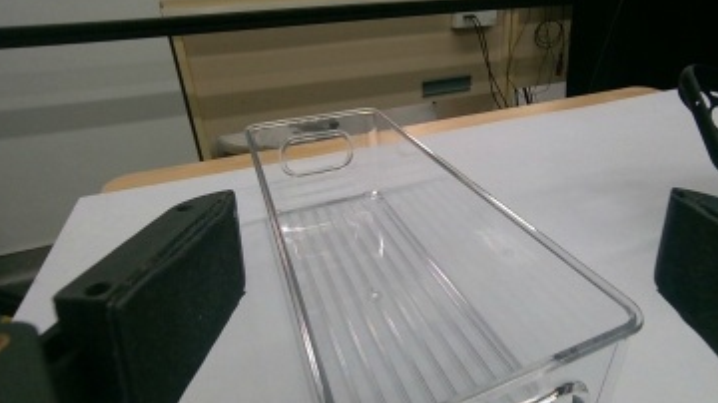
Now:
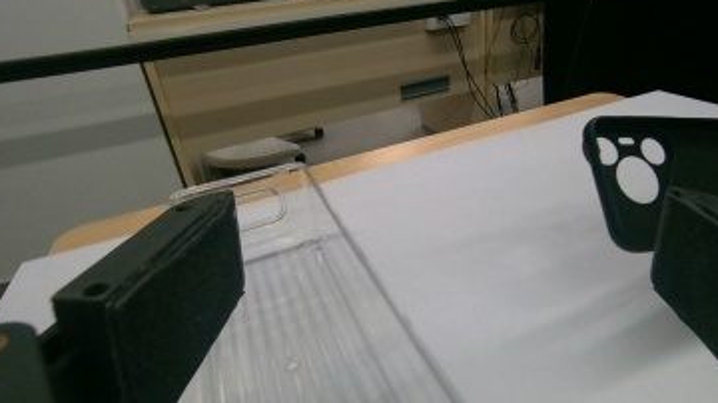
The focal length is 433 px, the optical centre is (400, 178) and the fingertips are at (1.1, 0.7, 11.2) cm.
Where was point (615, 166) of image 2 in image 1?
[710, 113]
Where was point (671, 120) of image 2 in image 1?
out of view
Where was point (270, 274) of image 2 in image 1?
[335, 220]
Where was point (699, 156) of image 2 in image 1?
out of view
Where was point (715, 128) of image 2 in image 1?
out of view
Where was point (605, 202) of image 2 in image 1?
[708, 139]
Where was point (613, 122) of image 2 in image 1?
[706, 74]
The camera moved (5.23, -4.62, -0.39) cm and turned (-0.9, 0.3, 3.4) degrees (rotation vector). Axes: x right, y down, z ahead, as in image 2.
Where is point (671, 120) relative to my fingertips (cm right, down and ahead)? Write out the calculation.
Same point in image 1: out of view, so can't triangulate
Depth ≈ 26.4 cm
Right of the camera ≈ 16.7 cm
Down from the camera ≈ -3.6 cm
Offset = (right, down, depth) - fingertips = (16.7, -3.6, 26.4) - (1.1, 0.7, 11.2) = (15.6, -4.3, 15.2) cm
Would the fingertips close on that exact spot? no
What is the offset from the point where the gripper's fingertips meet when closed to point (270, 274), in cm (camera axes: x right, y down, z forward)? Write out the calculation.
Same point in image 1: (335, 220)
Lens distortion: small
Without the rotation = (335, 220) rotated by (0.9, -0.3, -3.4) degrees = (335, 217)
Parallax in x = 335 - 270 = 65 px
Pixels from centre = 335 - 400 = -65 px
Depth = (focal length · move right - pixels from centre · move ahead) / parallax = (433 · 5.23 - (-65) · (-0.39)) / 65 = (2264.59 - 25.35) / 65 = 2239.24 / 65 = 34.4 cm
Right of the camera = (x - centre x) · depth / focal length = (270 - 400) · 34.4 / 433 = -10.3 cm
Down from the camera = (y - centre y) · depth / focal length = (274 - 178) · 34.4 / 433 = 7.6 cm
Offset = (right, down, depth) - fingertips = (-10.3, 7.6, 34.4) - (1.1, 0.7, 11.2) = (-11.4, 6.9, 23.2) cm
Would the fingertips close on that exact spot? no
